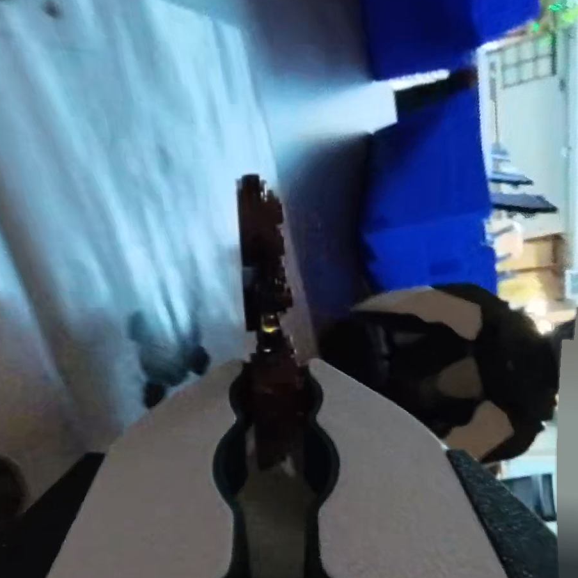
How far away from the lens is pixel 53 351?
0.433ft

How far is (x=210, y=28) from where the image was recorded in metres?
0.253

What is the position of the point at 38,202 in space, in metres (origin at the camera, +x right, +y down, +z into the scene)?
(-0.064, -0.020, 0.138)

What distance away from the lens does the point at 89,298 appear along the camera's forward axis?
149 mm

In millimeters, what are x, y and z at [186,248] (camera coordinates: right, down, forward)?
(-39, -13, 203)

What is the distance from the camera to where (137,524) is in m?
0.073

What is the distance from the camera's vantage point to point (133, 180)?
0.179 metres

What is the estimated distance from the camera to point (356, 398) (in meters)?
0.108

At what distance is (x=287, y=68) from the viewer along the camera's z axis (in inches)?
13.68

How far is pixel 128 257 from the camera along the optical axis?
169 millimetres

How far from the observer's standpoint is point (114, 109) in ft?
0.579

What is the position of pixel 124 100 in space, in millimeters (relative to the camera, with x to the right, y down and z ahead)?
(-53, -58, 183)
